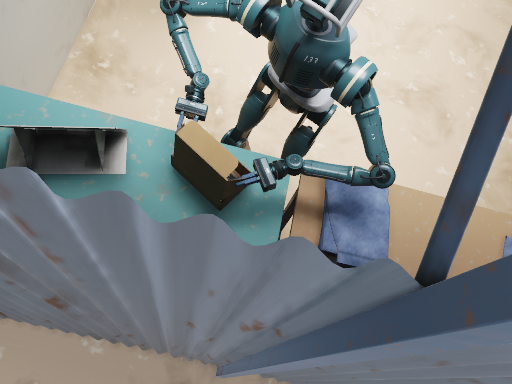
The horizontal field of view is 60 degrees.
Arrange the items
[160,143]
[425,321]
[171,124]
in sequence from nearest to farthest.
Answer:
[425,321], [160,143], [171,124]

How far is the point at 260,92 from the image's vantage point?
6.586ft

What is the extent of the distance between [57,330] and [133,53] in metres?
1.725

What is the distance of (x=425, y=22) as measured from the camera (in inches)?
133.58

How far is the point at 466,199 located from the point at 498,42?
3.719 metres

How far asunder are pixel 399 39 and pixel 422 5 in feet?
1.492

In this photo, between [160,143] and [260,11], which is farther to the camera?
[160,143]

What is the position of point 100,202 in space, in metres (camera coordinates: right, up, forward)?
(-0.130, -0.009, 0.366)

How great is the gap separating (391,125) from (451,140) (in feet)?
1.408

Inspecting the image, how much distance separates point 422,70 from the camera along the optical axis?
10.460ft

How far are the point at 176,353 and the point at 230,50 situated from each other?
6.517 feet

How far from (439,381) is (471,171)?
0.763 metres

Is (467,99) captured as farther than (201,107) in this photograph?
Yes

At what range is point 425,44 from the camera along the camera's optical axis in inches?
129.86

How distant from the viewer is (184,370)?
2142 mm

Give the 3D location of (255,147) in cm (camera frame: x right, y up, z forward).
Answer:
(-0.3, 27.4, 270.4)

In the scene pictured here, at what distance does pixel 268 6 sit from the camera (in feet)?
4.891

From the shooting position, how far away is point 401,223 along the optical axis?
174.9 cm

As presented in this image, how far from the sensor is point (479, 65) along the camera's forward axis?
330.4 centimetres

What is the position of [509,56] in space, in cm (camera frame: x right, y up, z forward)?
(19.5, 10.4, 33.8)

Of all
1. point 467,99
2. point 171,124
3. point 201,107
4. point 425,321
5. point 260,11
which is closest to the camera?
point 425,321

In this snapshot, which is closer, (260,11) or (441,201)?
(260,11)

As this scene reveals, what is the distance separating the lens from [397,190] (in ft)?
5.929
